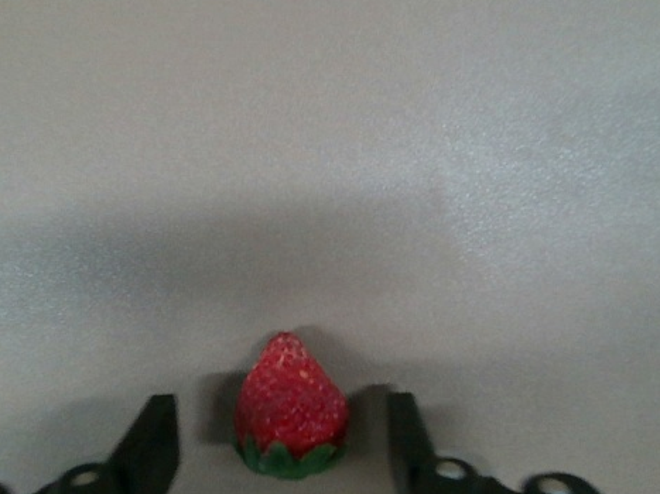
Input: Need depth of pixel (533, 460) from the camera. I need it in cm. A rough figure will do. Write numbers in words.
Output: Seventeen centimetres
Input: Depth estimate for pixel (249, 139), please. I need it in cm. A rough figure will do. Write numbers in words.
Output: Sixteen centimetres
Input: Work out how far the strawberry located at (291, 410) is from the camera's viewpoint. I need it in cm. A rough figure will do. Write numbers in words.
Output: Fifteen centimetres
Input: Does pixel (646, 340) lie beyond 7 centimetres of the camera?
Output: Yep
